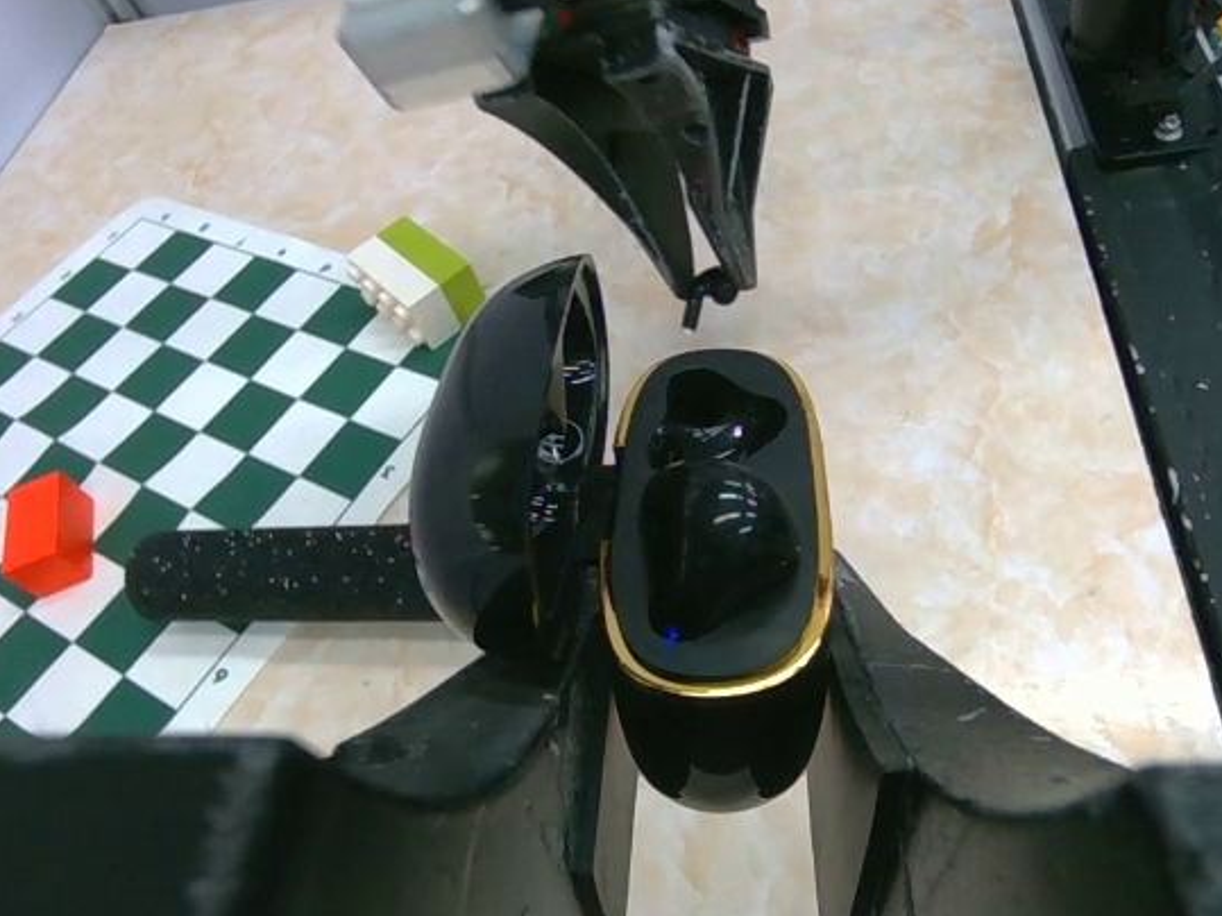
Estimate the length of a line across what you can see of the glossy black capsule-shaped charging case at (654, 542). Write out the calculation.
True size: about 4.3 cm
Edges: (428, 420), (825, 634)
Size in the image = sqrt((825 - 428)^2 + (634 - 420)^2) = 451 px
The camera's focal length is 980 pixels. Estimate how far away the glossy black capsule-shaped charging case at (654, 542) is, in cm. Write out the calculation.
Depth = focal length * true size / size in the image = 980 * 4.3 / 451 = 9.3 cm
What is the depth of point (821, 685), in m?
0.100
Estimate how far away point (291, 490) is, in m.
0.459
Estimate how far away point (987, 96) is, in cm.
54.7
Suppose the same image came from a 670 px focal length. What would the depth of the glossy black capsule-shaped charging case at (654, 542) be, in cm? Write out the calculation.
Depth = focal length * true size / size in the image = 670 * 4.3 / 451 = 6.4 cm
